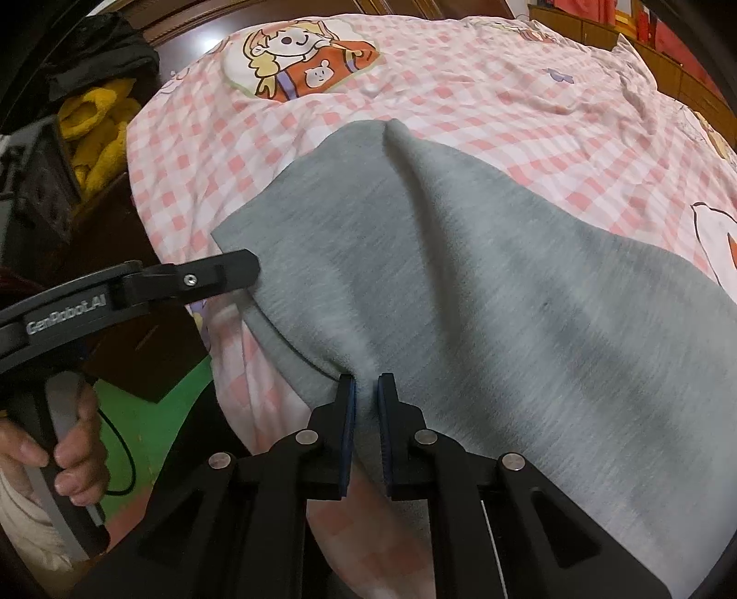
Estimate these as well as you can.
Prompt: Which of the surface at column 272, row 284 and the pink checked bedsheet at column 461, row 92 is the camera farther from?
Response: The pink checked bedsheet at column 461, row 92 is the more distant one.

